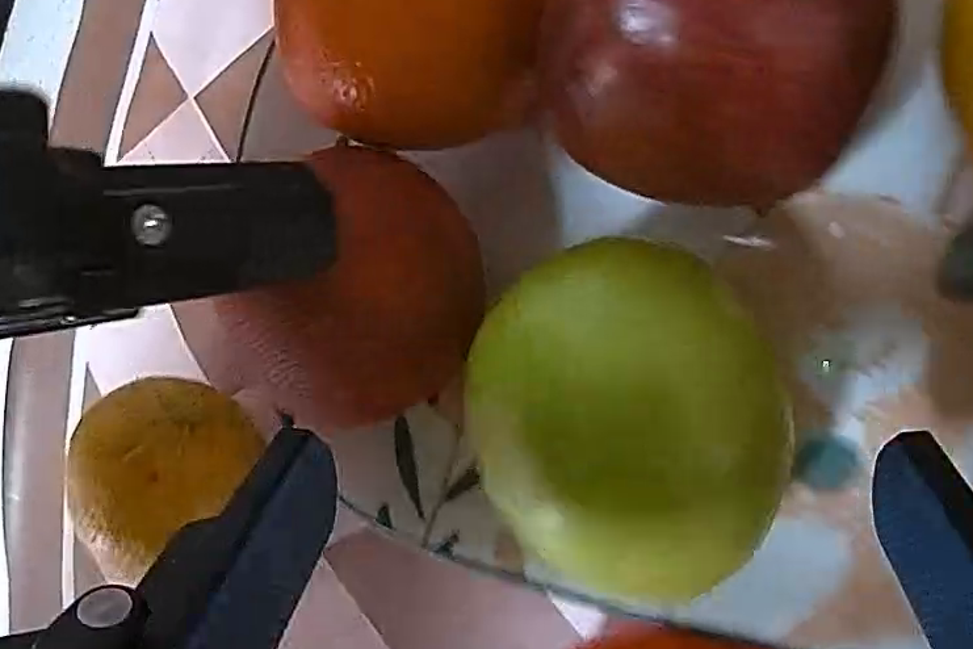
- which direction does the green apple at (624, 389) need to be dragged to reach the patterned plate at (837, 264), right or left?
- Right
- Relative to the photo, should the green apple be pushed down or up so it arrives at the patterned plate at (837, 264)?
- Up
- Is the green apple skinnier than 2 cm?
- No
